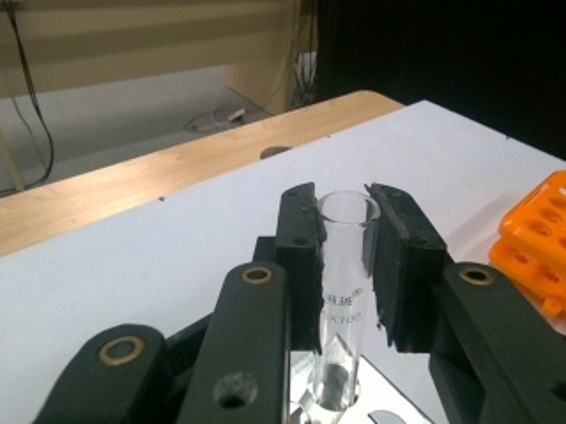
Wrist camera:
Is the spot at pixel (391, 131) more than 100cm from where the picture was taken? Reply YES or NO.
NO

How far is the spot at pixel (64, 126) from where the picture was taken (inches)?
68.3in

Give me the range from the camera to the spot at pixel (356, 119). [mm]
517mm

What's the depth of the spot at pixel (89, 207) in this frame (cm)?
34.4cm

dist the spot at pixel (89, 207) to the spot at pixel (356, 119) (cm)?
34.3cm

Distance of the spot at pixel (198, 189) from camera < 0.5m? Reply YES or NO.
YES

